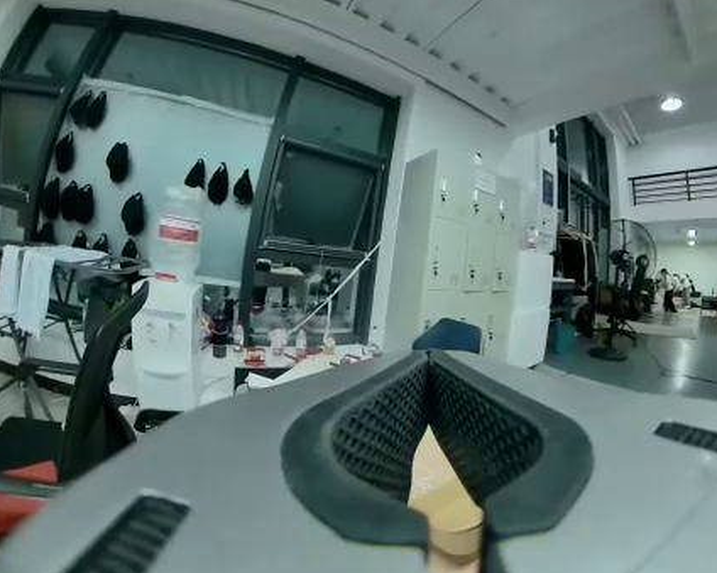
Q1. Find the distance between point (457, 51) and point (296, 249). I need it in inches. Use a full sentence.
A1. As the crow flies, point (457, 51) to point (296, 249) is 96.5in.

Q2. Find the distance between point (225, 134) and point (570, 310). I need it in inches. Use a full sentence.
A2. As the crow flies, point (225, 134) to point (570, 310) is 186.9in.

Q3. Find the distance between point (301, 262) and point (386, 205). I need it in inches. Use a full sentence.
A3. As the crow flies, point (301, 262) to point (386, 205) is 36.8in.

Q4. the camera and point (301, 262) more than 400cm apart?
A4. No.

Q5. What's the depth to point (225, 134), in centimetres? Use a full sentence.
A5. The distance from the camera to point (225, 134) is 190.9cm.

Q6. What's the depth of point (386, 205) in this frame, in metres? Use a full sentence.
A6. Point (386, 205) lies at roughly 2.310m from the camera.

